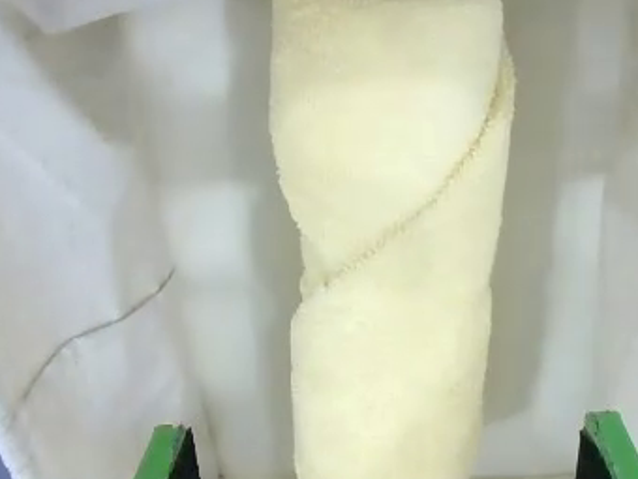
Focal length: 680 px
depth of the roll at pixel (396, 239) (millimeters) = 206
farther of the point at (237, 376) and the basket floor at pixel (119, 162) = point at (237, 376)
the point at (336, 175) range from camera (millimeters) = 200
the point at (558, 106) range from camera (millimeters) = 248
